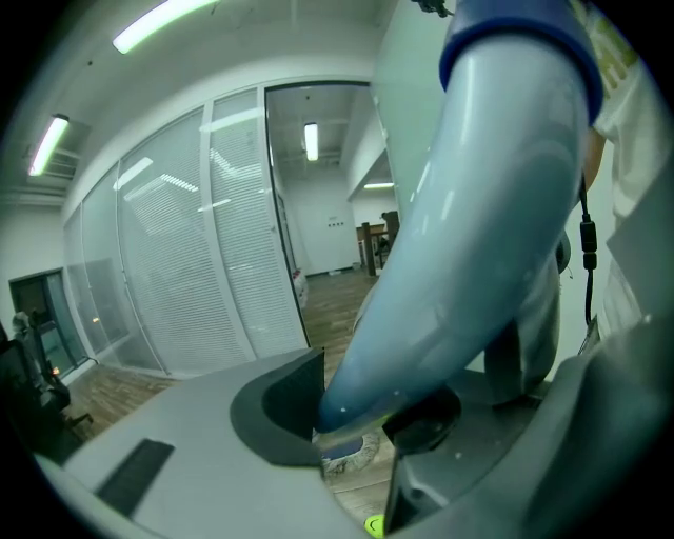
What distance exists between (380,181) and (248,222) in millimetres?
5151

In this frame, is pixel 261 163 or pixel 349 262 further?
pixel 349 262

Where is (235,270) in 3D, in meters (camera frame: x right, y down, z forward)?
(-0.764, 0.002, 1.020)

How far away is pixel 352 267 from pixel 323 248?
111.2cm

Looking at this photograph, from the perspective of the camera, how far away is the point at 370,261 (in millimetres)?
3894

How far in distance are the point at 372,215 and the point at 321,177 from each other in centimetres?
202.7

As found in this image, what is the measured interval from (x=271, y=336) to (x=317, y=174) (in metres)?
4.762

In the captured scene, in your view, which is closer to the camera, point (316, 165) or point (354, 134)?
point (354, 134)

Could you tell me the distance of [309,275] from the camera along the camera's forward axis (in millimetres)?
4930

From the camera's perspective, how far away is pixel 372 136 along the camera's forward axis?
7.177 feet

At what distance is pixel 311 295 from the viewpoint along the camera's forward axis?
340.9 centimetres

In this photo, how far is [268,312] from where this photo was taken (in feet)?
3.652

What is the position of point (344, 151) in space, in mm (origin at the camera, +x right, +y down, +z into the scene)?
(83, -3196, 3694)

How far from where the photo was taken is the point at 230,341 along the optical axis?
1.097 meters

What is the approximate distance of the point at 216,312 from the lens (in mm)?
1040

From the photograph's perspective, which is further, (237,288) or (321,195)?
(321,195)

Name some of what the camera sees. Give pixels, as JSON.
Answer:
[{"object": "handle", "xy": [473, 210]}]

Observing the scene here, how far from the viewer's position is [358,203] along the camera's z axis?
4977mm
